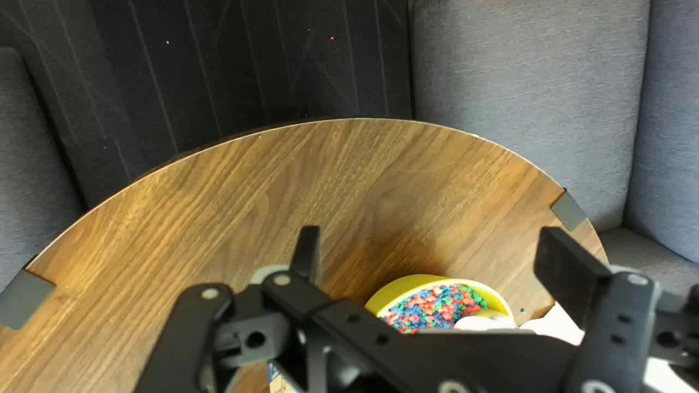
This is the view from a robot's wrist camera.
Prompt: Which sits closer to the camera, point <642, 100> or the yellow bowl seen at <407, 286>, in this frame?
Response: The yellow bowl seen at <407, 286>

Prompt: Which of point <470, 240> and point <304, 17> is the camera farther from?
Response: Point <304, 17>

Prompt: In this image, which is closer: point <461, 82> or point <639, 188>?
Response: Point <461, 82>

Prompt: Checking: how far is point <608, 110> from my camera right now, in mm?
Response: 1124 mm

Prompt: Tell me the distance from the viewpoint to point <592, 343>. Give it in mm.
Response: 83 mm

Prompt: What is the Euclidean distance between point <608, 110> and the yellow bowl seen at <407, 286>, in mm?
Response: 1053 mm

